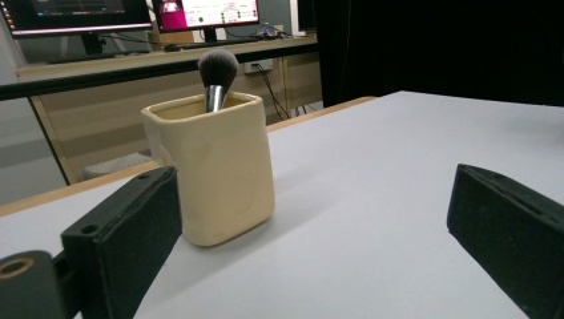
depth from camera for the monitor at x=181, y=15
The distance from the camera to the monitor at x=181, y=15 comes out to 169.0 cm.
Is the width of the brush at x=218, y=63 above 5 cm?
Nope.
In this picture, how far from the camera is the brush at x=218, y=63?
The brush at x=218, y=63 lies at roughly 25.2 cm from the camera.
